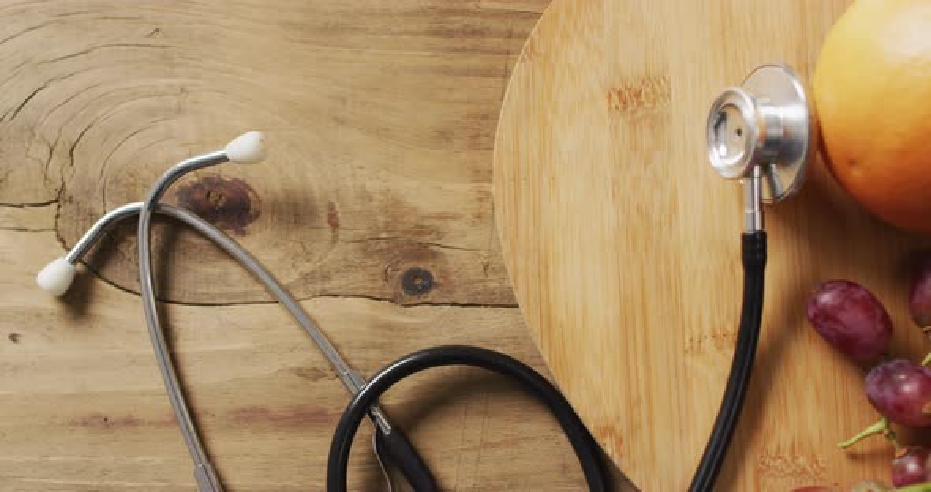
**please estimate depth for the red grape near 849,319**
36.4 cm from the camera.

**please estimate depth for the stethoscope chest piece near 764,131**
35.6 cm from the camera.

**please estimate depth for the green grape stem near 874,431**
36.2 cm from the camera.

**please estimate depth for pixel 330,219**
46.1 cm from the camera.

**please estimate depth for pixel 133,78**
46.5 cm from the camera.

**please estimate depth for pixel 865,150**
34.0 cm from the camera.

